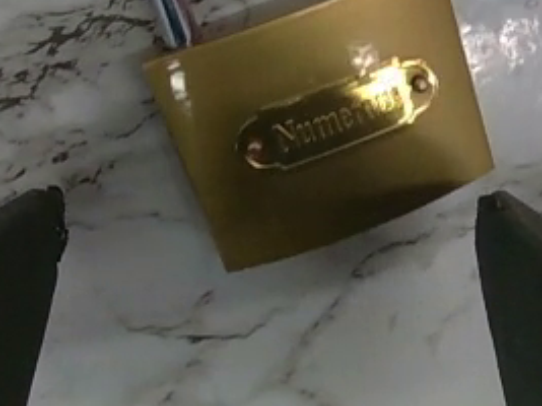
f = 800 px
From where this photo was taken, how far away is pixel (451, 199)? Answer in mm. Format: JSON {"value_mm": 171}
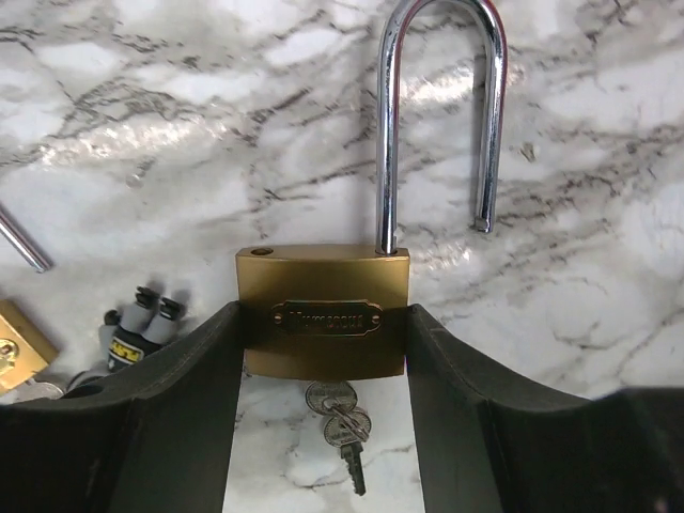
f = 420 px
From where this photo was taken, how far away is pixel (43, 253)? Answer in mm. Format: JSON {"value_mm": 139}
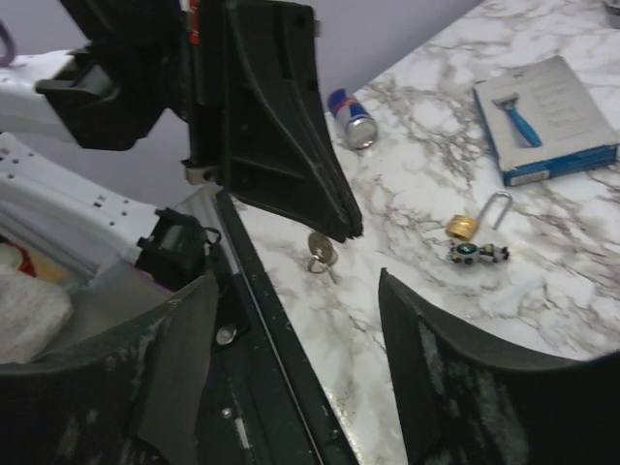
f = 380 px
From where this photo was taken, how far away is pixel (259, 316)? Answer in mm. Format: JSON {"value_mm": 509}
